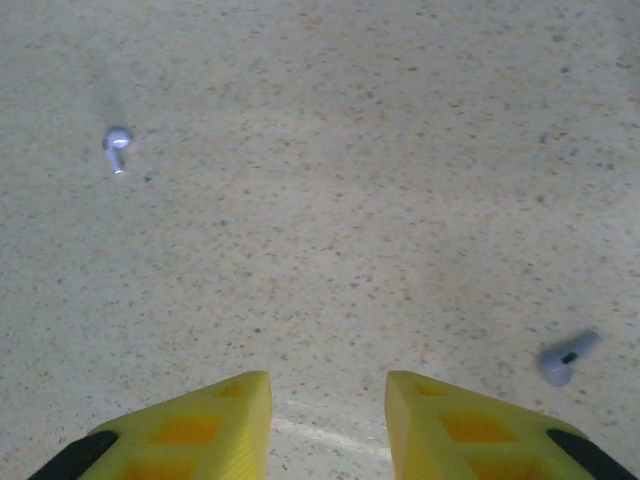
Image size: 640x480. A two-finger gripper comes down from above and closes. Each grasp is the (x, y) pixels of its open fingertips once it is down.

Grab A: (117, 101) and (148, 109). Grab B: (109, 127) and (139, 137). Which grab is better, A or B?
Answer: B

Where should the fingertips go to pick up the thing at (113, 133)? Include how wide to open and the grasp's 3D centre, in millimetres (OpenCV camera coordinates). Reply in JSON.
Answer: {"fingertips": [[100, 136], [140, 153]], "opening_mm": 41, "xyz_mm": [-149, -73, 287]}

